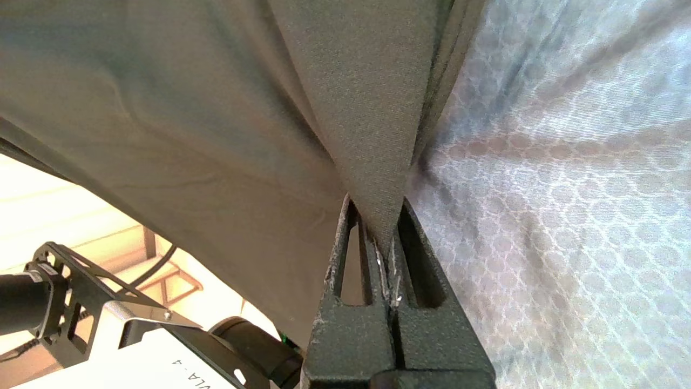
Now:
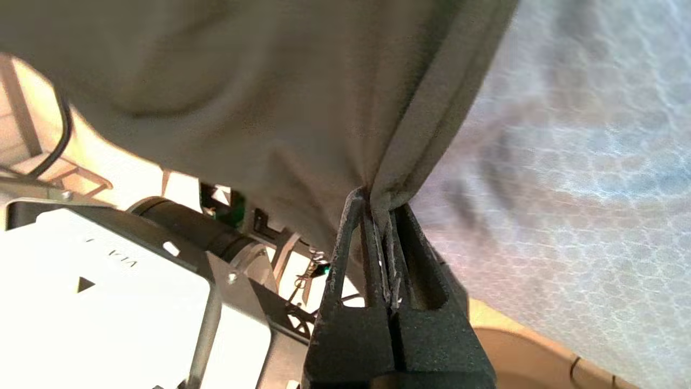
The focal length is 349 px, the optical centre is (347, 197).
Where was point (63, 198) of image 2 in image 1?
[165, 317]
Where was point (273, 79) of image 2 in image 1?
[321, 270]
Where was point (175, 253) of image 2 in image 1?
[242, 381]
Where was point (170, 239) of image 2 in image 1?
[241, 365]
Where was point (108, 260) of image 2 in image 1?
[187, 381]
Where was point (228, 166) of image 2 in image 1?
[285, 326]
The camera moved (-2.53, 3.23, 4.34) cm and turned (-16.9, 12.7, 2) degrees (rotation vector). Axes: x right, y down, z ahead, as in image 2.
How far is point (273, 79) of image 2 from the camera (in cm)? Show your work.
Match in image 1: (321, 270)
Lens distortion: small
With the camera's turn undone = (321, 270) rotated by (16.9, -12.7, -2) degrees = (242, 169)
Parallax in y = 169 - 79 = 90 px
Pixels from centre = 169 - 197 = -28 px
Depth = (focal length * move down - pixels from centre * move ahead) / parallax = (349 * 3.23 - (-28) * 4.34) / 90 = (1127.27 - (-121.52)) / 90 = 1248.79 / 90 = 13.9 cm
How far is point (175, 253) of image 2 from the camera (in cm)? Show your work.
Match in image 1: (242, 381)
Lens distortion: small
With the camera's turn undone = (242, 381) rotated by (16.9, -12.7, -2) degrees = (172, 279)
Parallax in y = 279 - 253 = 26 px
Pixels from centre = 279 - 197 = 82 px
Depth = (focal length * move down - pixels from centre * move ahead) / parallax = (349 * 3.23 - 82 * 4.34) / 26 = (1127.27 - 355.88) / 26 = 771.39 / 26 = 29.7 cm
